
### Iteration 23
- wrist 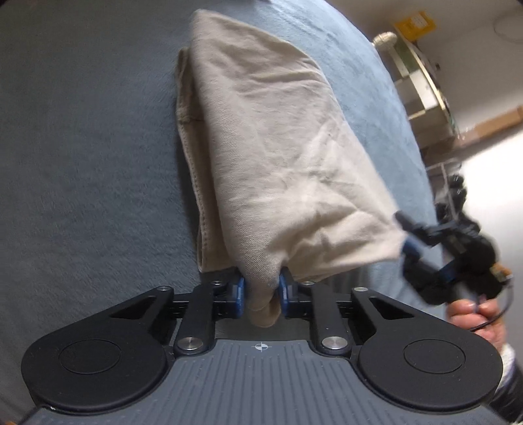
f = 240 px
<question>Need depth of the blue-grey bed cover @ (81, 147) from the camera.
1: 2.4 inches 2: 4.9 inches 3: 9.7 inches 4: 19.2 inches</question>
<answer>2: 4.9 inches</answer>
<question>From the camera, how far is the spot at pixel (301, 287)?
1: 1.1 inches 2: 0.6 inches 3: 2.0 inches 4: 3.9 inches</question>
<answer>4: 3.9 inches</answer>
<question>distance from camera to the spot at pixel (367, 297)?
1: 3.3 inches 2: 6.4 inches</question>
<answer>1: 3.3 inches</answer>

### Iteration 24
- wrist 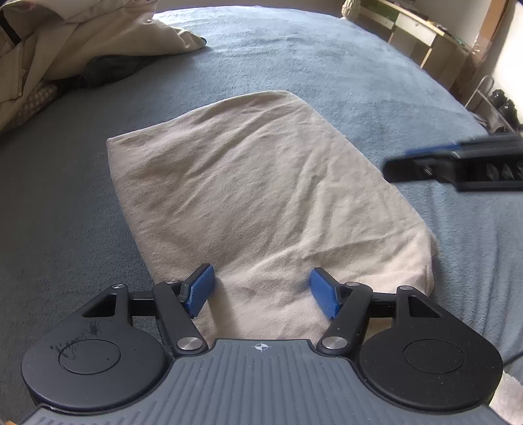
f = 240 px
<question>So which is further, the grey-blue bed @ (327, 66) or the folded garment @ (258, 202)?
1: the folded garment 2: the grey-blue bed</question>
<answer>2: the grey-blue bed</answer>
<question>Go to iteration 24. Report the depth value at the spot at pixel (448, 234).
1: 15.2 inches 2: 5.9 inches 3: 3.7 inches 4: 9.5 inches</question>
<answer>4: 9.5 inches</answer>

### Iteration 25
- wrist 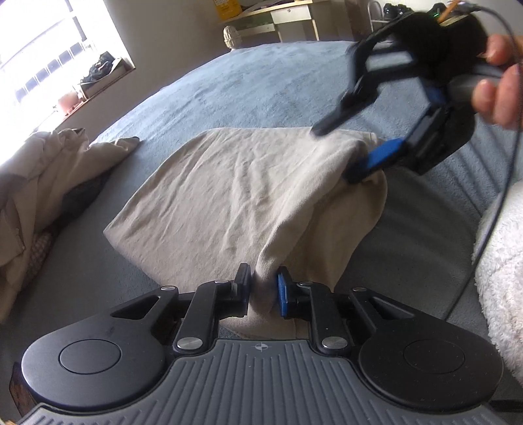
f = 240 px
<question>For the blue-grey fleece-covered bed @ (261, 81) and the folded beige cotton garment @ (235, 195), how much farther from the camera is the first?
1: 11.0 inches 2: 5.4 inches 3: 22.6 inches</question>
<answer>1: 11.0 inches</answer>
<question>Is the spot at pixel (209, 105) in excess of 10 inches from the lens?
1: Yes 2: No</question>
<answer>1: Yes</answer>

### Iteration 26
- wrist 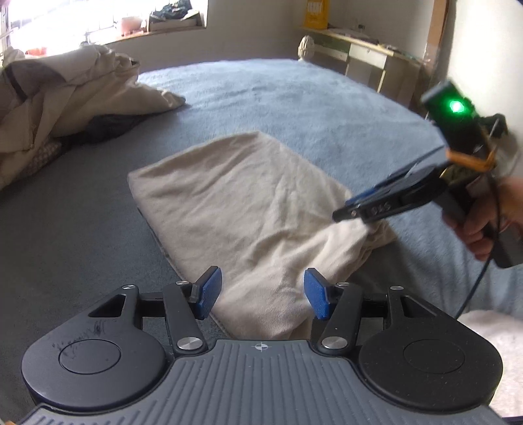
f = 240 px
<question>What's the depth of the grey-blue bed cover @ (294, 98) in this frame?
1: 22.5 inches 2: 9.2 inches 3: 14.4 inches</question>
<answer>1: 22.5 inches</answer>
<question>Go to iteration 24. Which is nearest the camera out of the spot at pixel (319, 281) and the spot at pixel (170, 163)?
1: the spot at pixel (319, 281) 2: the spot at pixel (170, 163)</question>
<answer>1: the spot at pixel (319, 281)</answer>

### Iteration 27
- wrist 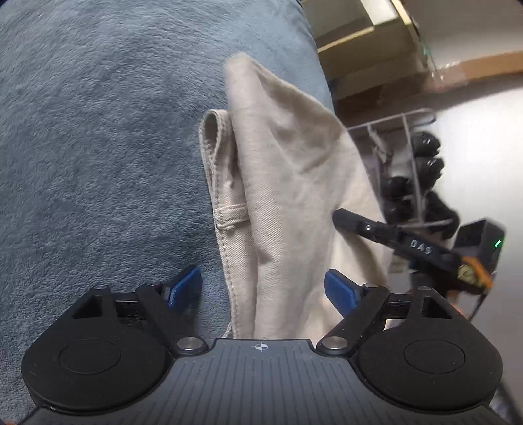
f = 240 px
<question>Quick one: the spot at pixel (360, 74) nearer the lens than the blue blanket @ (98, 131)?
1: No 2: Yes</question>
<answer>1: No</answer>
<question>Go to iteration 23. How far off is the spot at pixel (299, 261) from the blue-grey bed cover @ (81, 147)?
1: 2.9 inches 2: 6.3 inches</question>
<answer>2: 6.3 inches</answer>
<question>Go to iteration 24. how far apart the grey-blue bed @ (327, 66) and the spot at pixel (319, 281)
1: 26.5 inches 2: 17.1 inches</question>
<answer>2: 17.1 inches</answer>
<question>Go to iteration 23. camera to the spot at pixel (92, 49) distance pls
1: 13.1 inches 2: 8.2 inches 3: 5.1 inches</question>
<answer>3: 5.1 inches</answer>
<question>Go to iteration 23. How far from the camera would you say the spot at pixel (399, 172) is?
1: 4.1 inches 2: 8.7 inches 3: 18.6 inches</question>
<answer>3: 18.6 inches</answer>
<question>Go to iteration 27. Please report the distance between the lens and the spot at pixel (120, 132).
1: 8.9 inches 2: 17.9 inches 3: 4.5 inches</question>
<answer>3: 4.5 inches</answer>
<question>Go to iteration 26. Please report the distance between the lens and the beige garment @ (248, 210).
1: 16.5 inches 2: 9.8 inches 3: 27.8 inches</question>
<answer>2: 9.8 inches</answer>
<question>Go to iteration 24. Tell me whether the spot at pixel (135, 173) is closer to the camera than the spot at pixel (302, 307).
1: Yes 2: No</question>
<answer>2: No</answer>
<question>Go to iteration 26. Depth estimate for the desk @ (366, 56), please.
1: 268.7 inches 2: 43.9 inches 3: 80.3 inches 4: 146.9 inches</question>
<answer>2: 43.9 inches</answer>
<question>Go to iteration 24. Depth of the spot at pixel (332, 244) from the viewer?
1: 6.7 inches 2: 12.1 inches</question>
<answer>1: 6.7 inches</answer>
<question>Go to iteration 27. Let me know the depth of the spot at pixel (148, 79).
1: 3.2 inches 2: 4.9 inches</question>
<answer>2: 4.9 inches</answer>
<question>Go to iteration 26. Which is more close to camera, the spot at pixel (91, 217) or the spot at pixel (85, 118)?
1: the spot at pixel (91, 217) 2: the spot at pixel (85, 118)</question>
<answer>1: the spot at pixel (91, 217)</answer>
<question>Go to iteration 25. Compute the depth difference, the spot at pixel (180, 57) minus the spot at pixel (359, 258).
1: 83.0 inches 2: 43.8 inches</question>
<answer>2: 43.8 inches</answer>
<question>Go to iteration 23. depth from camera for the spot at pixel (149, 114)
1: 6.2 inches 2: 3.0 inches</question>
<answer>1: 6.2 inches</answer>
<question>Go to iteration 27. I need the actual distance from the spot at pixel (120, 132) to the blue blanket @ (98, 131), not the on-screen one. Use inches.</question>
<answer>0.5 inches</answer>
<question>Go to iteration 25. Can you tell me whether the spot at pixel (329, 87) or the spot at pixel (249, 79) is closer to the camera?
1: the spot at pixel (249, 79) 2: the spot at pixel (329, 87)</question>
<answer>2: the spot at pixel (329, 87)</answer>
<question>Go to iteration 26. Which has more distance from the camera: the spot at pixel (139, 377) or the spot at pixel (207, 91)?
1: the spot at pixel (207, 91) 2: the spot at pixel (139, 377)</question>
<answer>1: the spot at pixel (207, 91)</answer>
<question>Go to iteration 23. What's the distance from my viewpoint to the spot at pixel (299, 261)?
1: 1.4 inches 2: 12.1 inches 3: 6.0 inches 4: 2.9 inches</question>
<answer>3: 6.0 inches</answer>
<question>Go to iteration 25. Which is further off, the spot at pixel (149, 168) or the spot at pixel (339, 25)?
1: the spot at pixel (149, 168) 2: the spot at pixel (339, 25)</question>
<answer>2: the spot at pixel (339, 25)</answer>
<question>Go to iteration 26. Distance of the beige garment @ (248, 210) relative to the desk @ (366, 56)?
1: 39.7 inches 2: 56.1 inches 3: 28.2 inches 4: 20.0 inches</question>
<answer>2: 56.1 inches</answer>
